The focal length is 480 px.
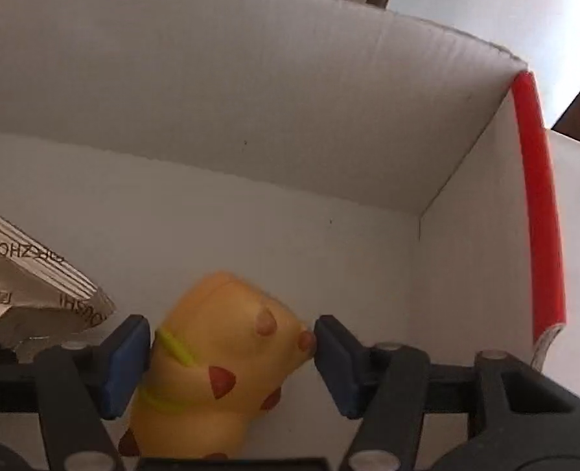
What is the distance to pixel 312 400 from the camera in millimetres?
180

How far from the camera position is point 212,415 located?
0.389ft

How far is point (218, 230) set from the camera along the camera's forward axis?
204mm

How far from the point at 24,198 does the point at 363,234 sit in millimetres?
153

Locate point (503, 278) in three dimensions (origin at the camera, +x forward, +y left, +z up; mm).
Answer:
(136, -65, -13)

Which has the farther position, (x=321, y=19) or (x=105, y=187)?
(x=105, y=187)

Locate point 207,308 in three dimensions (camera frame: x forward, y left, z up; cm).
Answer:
(12.2, 2.1, -1.9)

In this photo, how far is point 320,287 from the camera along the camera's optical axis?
20.3 centimetres

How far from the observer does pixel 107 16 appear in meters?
0.144

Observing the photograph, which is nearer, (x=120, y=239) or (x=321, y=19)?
(x=321, y=19)

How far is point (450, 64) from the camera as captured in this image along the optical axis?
14.4cm

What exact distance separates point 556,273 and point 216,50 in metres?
0.126

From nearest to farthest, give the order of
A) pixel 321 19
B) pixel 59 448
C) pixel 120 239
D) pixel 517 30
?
pixel 59 448
pixel 321 19
pixel 120 239
pixel 517 30

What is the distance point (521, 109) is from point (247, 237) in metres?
0.121

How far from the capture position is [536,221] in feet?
0.408

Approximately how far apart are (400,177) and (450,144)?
0.030 metres

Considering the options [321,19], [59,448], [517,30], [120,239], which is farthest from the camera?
[517,30]

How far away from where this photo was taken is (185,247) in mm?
197

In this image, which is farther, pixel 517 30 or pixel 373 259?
pixel 517 30

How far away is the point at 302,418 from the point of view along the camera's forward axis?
0.584 ft

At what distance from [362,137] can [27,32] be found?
135 millimetres

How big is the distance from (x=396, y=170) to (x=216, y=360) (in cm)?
11.6

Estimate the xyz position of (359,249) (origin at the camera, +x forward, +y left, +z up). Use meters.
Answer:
(0.214, -0.031, -0.006)
